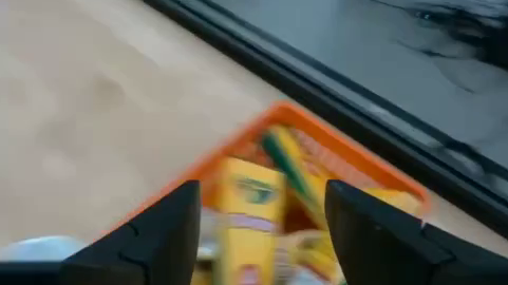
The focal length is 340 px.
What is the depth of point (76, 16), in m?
0.399
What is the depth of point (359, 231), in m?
0.083
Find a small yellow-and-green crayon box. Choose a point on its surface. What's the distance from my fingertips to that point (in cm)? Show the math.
Where the fingertips would meet: at (262, 193), depth ≈ 10.9 cm
Small yellow-and-green crayon box: at (252, 184), depth ≈ 19.0 cm
Ahead = object depth - fingertip depth = 19.0 - 10.9 = 8.1 cm
Right of the fingertips ≈ 0.2 cm
Down from the fingertips ≈ 0.9 cm
Straight-line distance = √(ahead² + right² + down²) = √(8.1² + 0.2² + 0.9²) = 8.2 cm
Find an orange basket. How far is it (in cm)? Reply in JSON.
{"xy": [356, 165], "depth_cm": 22.1}
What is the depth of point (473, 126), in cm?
153.3
